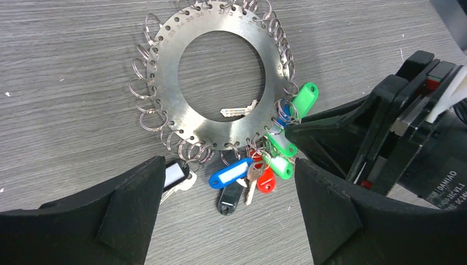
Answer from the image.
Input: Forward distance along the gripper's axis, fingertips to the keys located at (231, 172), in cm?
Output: 3.5
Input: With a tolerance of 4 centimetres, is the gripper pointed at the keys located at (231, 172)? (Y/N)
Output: N
